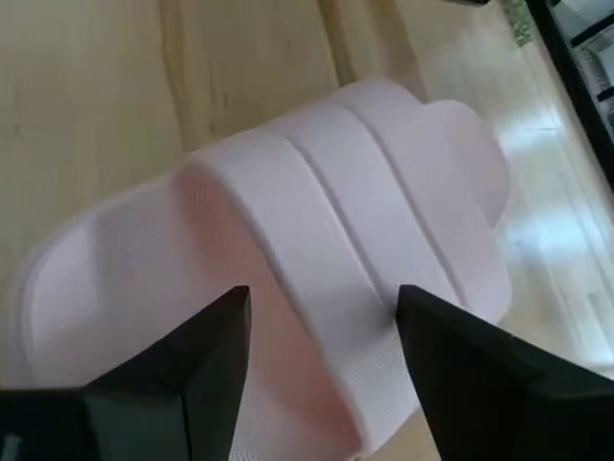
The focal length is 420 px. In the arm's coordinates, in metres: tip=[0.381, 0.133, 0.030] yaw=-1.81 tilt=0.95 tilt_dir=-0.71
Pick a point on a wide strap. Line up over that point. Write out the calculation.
Wide strap: at (347, 205)
Where the gripper would land: (331, 301)
Error right in the image ≈ -0.005 m (measured in the arm's xy plane; from this camera angle, the point appears right of the landing spot)
Error up in the image ≈ 0.020 m
Image right, in the arm's axes = (cos(yaw), sin(yaw)) = (cos(-1.81), sin(-1.81)) = (-0.237, -0.972)
Image up, in the arm's axes = (-sin(yaw), cos(yaw)) = (0.972, -0.237)
Move = error right × image right + error up × image up = -0.005 × (-0.237, -0.972) + 0.020 × (0.972, -0.237) = (0.021, 0.000) m
New position = tip + move = (0.381, 0.133) + (0.021, 0.000) = (0.402, 0.133) m
Distance to move = √(0.021² + 0.000²) = 0.021 m
Lined up already (within 0.02 m)? 0.021 ≥ 0.02, so no
